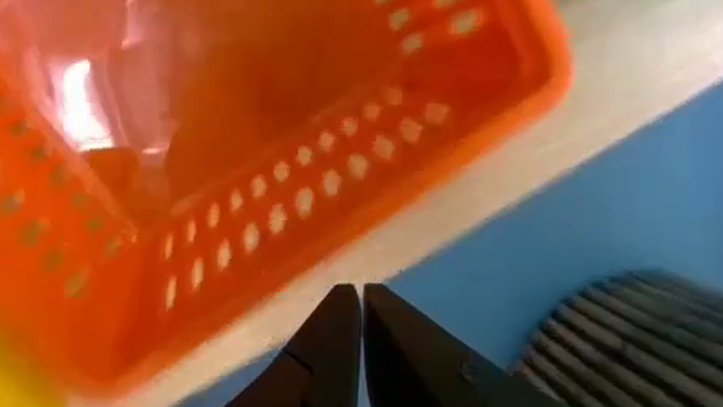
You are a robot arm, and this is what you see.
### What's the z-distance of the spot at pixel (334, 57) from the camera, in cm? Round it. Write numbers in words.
fifteen centimetres

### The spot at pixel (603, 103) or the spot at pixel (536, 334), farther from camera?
the spot at pixel (536, 334)

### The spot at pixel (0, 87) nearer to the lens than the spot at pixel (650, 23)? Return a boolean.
true

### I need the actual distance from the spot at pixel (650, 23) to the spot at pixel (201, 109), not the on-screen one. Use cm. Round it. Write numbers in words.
fifteen centimetres

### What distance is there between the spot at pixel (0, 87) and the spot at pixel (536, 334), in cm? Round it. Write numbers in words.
twenty-two centimetres

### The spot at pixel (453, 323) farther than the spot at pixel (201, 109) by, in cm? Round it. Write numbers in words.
eight centimetres

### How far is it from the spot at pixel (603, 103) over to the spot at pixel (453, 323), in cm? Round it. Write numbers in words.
ten centimetres

